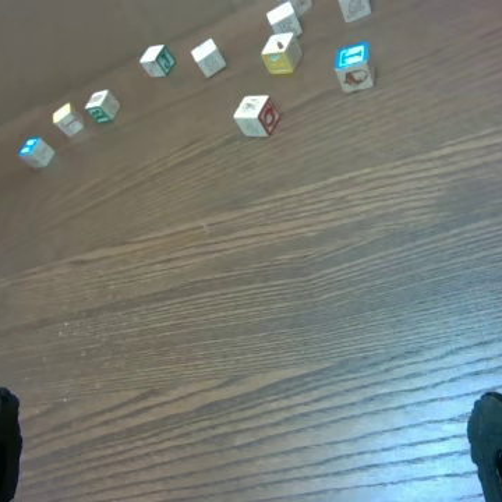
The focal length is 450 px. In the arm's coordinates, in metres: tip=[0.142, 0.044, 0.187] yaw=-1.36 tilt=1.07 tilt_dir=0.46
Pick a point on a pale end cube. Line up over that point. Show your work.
Pale end cube: at (257, 116)
Spot straight below the gripper: (405, 498)
Error right in the picture: about -0.080 m
Error up in the picture: about 0.327 m
Picture right, in the arm's axes = (cos(yaw), sin(yaw)) = (cos(-1.36), sin(-1.36)) = (0.209, -0.978)
Picture up, in the arm's axes = (-sin(yaw), cos(yaw)) = (0.978, 0.209)
Move = error right * picture right + error up * picture up = -0.080 * (0.209, -0.978) + 0.327 * (0.978, 0.209) = (0.303, 0.147) m
Goal = tip + move = (0.142, 0.044) + (0.303, 0.147) = (0.445, 0.191) m
Distance to move = sqrt(0.303^2 + 0.147^2) = 0.337 m
Already lined up (within 0.02 m)? 0.337 >= 0.02, so no
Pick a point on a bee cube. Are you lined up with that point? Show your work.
Bee cube: at (353, 70)
Spot straight below the gripper: (405, 498)
Error right in the picture: about 0.016 m (measured parallel to the ground, though from here the point appears left of the landing spot)
Error up in the picture: about 0.346 m
Picture right, in the arm's axes = (cos(yaw), sin(yaw)) = (cos(-1.36), sin(-1.36)) = (0.209, -0.978)
Picture up, in the arm's axes = (-sin(yaw), cos(yaw)) = (0.978, 0.209)
Move = error right * picture right + error up * picture up = 0.016 * (0.209, -0.978) + 0.346 * (0.978, 0.209) = (0.342, 0.057) m
Goal = tip + move = (0.142, 0.044) + (0.342, 0.057) = (0.484, 0.101) m
Distance to move = sqrt(0.342^2 + 0.057^2) = 0.347 m
Lined up (within 0.02 m)? 0.347 >= 0.02, so no
